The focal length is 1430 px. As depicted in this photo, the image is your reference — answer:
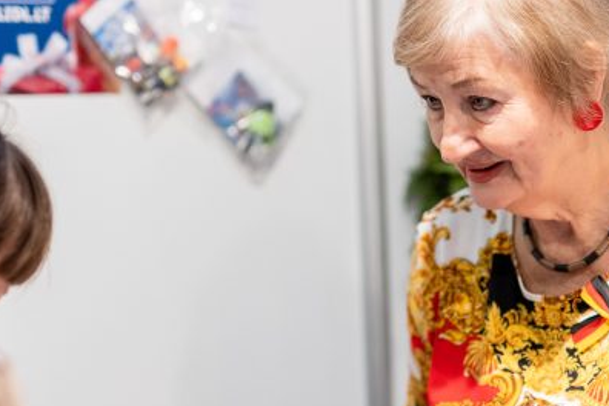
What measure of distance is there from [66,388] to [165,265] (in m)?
0.30

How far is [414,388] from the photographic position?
7.29 ft

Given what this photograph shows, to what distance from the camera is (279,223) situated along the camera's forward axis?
111 inches

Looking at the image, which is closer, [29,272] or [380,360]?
[29,272]

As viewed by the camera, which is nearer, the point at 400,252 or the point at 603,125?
the point at 603,125

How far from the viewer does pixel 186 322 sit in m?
2.73

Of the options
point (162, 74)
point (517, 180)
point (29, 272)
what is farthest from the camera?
point (162, 74)

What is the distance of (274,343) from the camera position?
9.28 feet

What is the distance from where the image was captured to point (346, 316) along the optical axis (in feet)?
9.55

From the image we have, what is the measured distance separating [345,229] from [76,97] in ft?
2.04

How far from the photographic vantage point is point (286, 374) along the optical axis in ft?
9.32

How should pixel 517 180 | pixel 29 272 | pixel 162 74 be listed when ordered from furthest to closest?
pixel 162 74 > pixel 517 180 > pixel 29 272

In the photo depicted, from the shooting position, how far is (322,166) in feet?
9.42

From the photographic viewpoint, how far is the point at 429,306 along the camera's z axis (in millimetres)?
2158

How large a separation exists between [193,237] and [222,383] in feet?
0.96

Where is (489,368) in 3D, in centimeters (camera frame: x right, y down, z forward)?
(26, 24, 202)

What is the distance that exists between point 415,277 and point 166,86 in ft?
2.36

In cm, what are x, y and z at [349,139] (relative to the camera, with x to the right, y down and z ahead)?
(9, -13, 289)

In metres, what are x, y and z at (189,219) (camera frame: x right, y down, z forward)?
(-0.22, 0.03, 2.73)

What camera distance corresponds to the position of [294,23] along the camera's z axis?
9.27 feet

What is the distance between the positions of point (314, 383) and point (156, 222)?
477mm

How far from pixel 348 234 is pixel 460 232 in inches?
29.2

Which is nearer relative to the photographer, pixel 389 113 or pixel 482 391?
pixel 482 391
